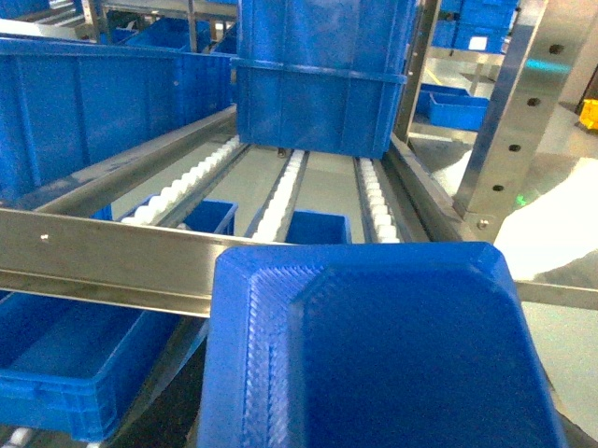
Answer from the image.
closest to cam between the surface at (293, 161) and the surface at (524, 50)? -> the surface at (524, 50)
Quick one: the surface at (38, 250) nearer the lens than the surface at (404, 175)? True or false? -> true
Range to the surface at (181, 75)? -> 817 millimeters
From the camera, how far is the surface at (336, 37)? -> 712 millimeters
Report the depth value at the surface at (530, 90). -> 378 millimeters
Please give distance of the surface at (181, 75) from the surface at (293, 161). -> 329 millimeters
